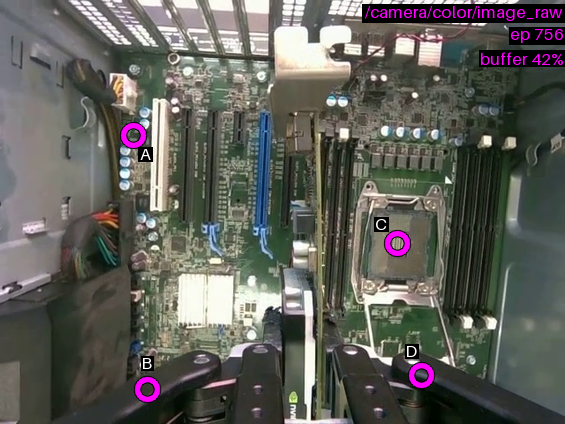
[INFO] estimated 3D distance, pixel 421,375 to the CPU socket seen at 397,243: 20.8 cm
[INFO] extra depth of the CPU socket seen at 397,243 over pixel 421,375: 19.8 cm
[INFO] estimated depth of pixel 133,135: 27.5 cm
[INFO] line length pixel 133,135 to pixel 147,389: 23.6 cm
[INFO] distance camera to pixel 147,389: 8.3 cm
